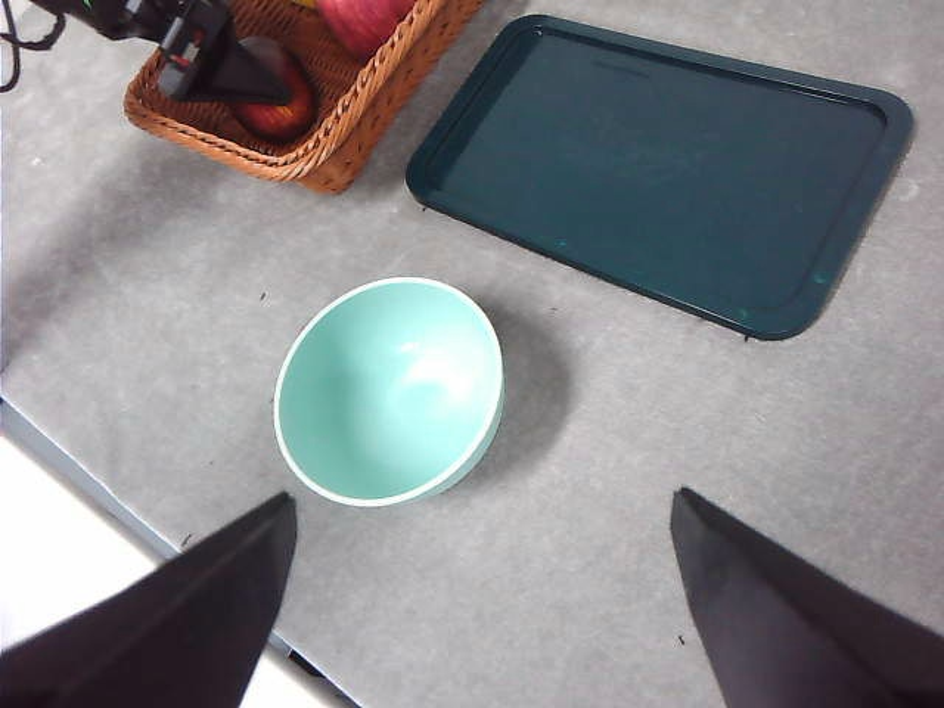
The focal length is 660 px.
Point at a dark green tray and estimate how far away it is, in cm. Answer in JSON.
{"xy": [710, 183], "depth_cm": 38.2}
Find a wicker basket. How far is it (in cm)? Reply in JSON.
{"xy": [362, 95], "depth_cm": 40.4}
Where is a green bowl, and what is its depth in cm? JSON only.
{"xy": [391, 379], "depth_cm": 38.4}
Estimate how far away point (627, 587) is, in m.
0.311
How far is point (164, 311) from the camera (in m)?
0.461
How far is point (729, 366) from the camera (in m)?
0.340
